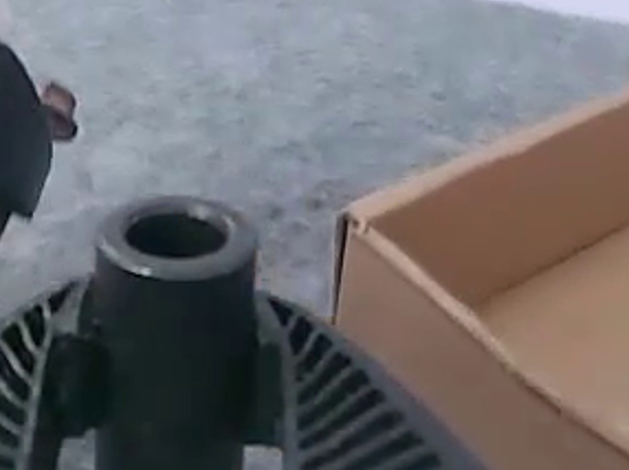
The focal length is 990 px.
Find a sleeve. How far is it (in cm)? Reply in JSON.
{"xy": [170, 372], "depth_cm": 10.8}
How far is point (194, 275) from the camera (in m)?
0.104
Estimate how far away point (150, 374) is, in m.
0.108
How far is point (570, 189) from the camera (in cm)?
24.1
